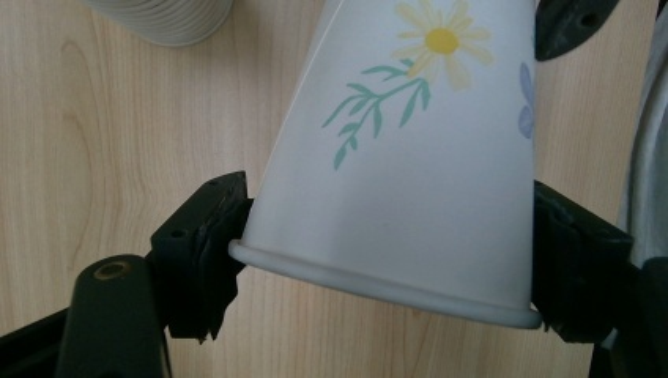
| the spot at (x=169, y=24) minus the cup located at (x=408, y=158) depth | 11.6 cm |
| the spot at (x=128, y=169) observed depth | 20.9 cm |
| depth order the spot at (x=649, y=197) vs the spot at (x=415, y=71) - farther | the spot at (x=649, y=197) |
| range the spot at (x=525, y=342) to the cup located at (x=408, y=158) | 24.1 cm |
| Euclidean the spot at (x=317, y=318)–the spot at (x=128, y=169) | 15.2 cm |
| camera depth of the spot at (x=76, y=115) | 20.4 cm |
